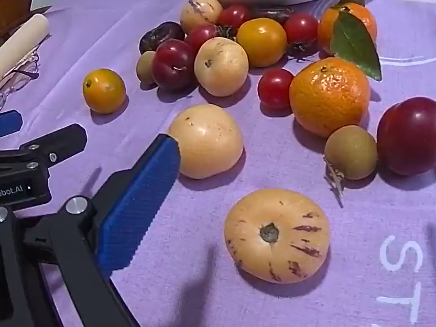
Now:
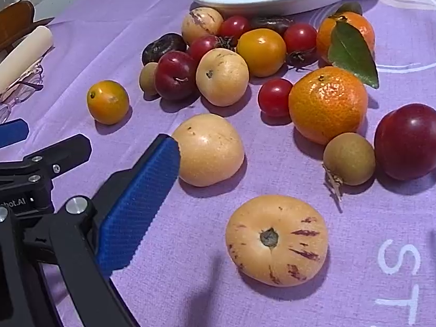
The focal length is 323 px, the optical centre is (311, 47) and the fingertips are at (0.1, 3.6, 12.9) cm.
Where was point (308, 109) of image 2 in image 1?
[310, 100]
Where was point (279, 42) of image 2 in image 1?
[279, 32]
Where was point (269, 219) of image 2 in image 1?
[270, 214]
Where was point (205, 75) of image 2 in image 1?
[204, 65]
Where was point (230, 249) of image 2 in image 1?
[229, 244]
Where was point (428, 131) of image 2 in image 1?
[433, 126]
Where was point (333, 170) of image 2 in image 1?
[335, 164]
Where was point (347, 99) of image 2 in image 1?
[350, 91]
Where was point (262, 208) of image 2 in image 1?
[263, 202]
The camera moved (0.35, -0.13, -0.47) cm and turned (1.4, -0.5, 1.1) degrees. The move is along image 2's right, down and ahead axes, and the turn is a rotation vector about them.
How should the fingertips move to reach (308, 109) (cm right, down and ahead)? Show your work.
In image 1: (310, 100)
Lens distortion: small
With the camera's turn undone = (310, 100) rotated by (-1.4, 0.5, -1.1) degrees = (314, 108)
Parallax in x = 314 - 308 = 6 px, too small to triangulate
Estimated depth ≈ 17.9 cm
Right of the camera = (x - centre x) × depth / focal length = (308 - 311) × 17.9 / 323 = -0.2 cm
Down from the camera = (y - centre y) × depth / focal length = (109 - 47) × 17.9 / 323 = 3.4 cm
Offset = (right, down, depth) - fingertips = (-0.2, 3.4, 17.9) - (0.1, 3.6, 12.9) = (-0.3, -0.2, 5.0) cm
Between the fingers? no
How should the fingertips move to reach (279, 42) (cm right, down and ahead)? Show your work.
In image 1: (279, 32)
Lens distortion: small
With the camera's turn undone = (279, 32) rotated by (-1.4, 0.5, -1.1) degrees = (282, 40)
Parallax in x = 282 - 279 = 3 px, too small to triangulate
Estimated depth ≈ 25.1 cm
Right of the camera = (x - centre x) × depth / focal length = (279 - 311) × 25.1 / 323 = -2.5 cm
Down from the camera = (y - centre y) × depth / focal length = (42 - 47) × 25.1 / 323 = -0.4 cm
Offset = (right, down, depth) - fingertips = (-2.5, -0.4, 25.1) - (0.1, 3.6, 12.9) = (-2.6, -4.0, 12.2) cm
Between the fingers? no
